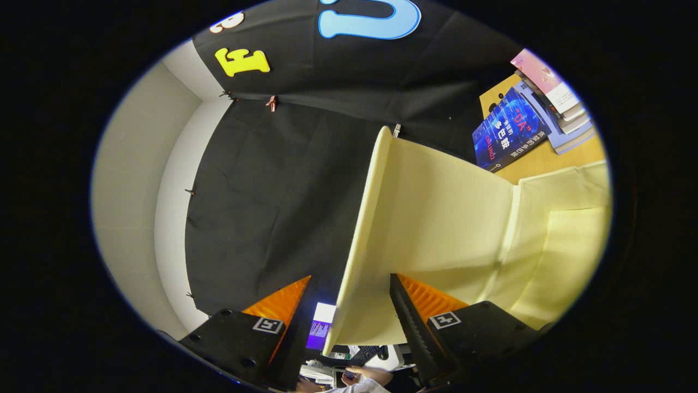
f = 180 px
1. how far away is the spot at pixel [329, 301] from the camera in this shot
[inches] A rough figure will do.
29 inches
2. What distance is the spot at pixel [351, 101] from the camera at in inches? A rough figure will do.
30 inches
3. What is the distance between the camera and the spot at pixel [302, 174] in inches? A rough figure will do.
31 inches
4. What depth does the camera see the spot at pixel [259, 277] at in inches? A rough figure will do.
29 inches
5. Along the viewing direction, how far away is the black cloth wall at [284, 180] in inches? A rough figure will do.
31 inches
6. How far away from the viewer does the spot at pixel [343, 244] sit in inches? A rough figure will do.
30 inches
